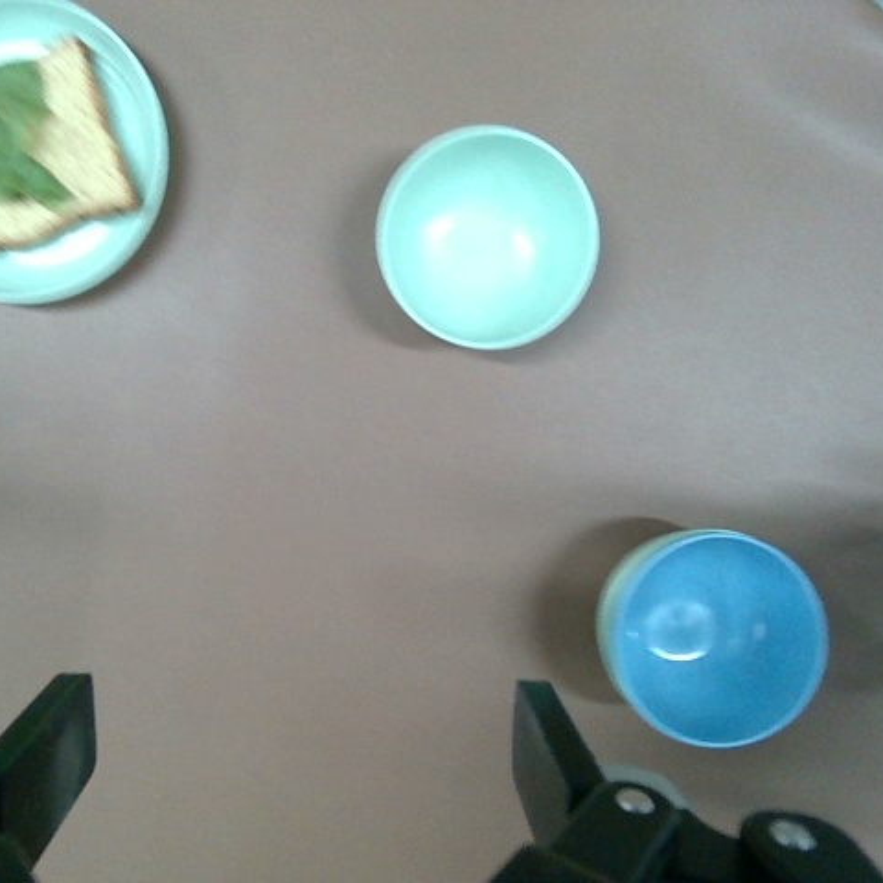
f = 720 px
how far should the hand go to the side and up or down to be in front of the plate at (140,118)
(Unit: cm)
left: 13.0 centimeters; up: 25.6 centimeters
In image terms, is the pale green bowl at (486,234) left of the end effector?
no
How far are you from the blue bowl at (718,635)? Measure from the fingertips. (Unit: cm)
42.2 centimeters
Measure how far the pale green bowl at (486,234) sits above or below the gripper's centerline in the wrist view. (Unit: cm)
up: 17.8 centimeters
What distance separates the pale green bowl at (486,234) from the camera? (Unit: cm)
47.6 centimeters
